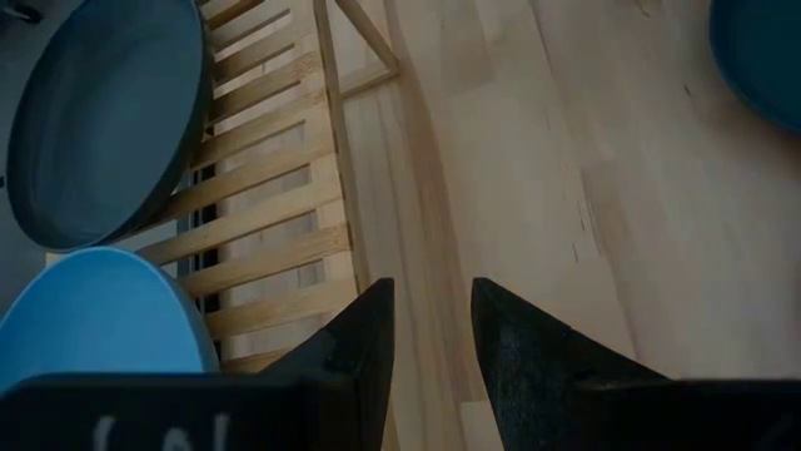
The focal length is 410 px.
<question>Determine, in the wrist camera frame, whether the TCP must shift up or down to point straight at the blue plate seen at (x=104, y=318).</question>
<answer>down</answer>
